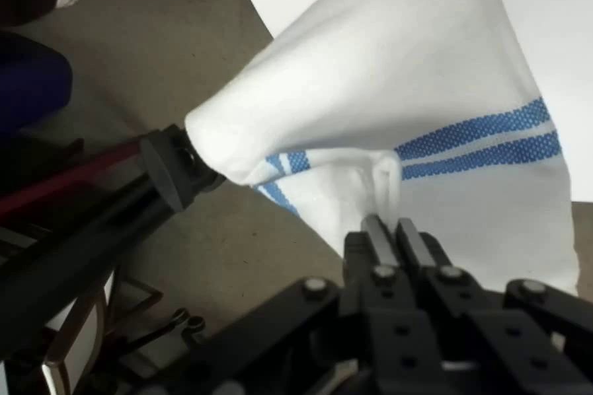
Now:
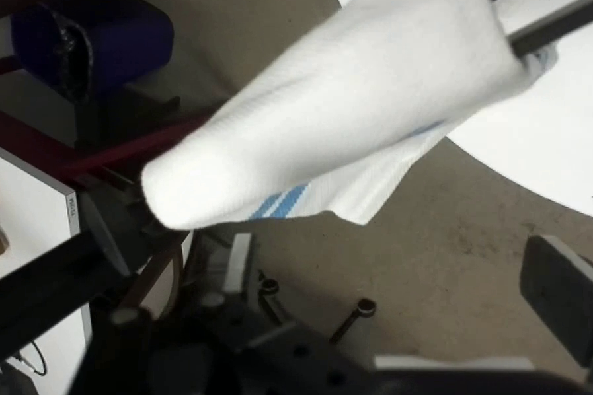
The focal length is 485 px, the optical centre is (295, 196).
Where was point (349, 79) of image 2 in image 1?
[381, 7]
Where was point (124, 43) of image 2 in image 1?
[21, 84]
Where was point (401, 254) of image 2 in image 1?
[323, 269]
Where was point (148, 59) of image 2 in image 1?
[47, 101]
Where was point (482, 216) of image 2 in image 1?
hidden
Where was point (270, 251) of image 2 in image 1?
[193, 287]
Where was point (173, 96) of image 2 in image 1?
[75, 138]
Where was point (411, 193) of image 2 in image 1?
hidden
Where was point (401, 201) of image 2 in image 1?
hidden
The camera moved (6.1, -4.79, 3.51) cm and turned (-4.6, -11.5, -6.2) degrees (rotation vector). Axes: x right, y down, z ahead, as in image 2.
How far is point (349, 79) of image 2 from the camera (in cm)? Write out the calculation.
Same point in image 1: (381, 7)
Lens distortion: small
Corrected for the turn = (381, 7) rotated by (4.6, 11.5, 6.2) degrees = (517, -36)
Disparity in x = 517 - 349 = 168 px
Pixels from centre = 517 - 295 = 222 px
Depth = (focal length * move right - pixels from centre * move ahead) / disparity = (485 * 6.1 - 222 * 3.51) / 168 = (2958.5 - 779.22) / 168 = 2179.28 / 168 = 13.0 cm
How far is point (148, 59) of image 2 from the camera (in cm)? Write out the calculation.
Same point in image 1: (47, 101)
Lens distortion: small
Corrected for the turn = (47, 101) rotated by (4.6, 11.5, 6.2) degrees = (169, 49)
Disparity in x = 169 - 148 = 21 px
Pixels from centre = 169 - 295 = -126 px
Depth = (focal length * move right - pixels from centre * move ahead) / disparity = (485 * 6.1 - (-126) * 3.51) / 21 = (2958.5 - (-442.26)) / 21 = 3400.76 / 21 = 161.9 cm
